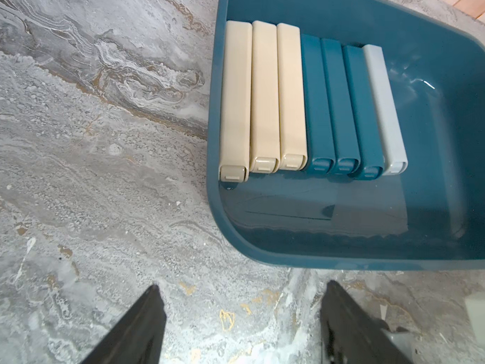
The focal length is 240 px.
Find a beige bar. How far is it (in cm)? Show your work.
Position in the image: (234, 125)
Endpoints: (233, 181), (237, 21)
Size in pixels = √((237 - 233)² + (181 - 21)²) = 160 px
Actual size ≈ 13.8 cm
Distance = focal length · actual size / size in pixels = 240 · 13.8 / 160 = 20.7 cm
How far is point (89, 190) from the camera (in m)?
0.191
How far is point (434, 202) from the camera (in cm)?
28.8
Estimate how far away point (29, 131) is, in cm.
18.9
